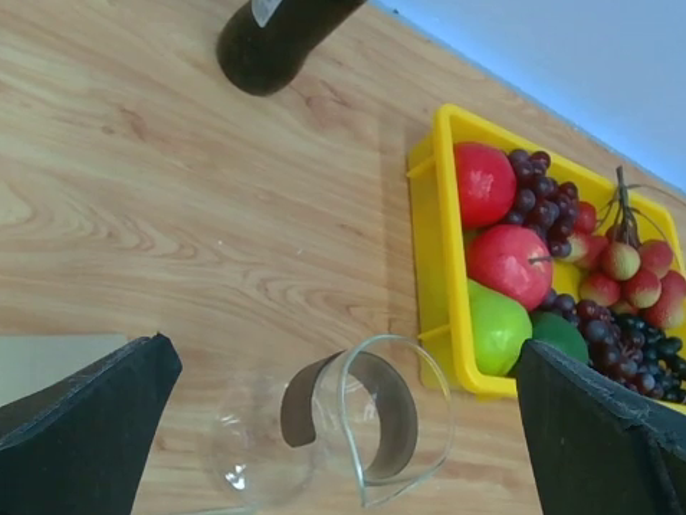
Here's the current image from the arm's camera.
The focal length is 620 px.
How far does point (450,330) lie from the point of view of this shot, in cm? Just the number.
46.4
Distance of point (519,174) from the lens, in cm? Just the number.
55.1
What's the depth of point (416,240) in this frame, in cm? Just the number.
53.8
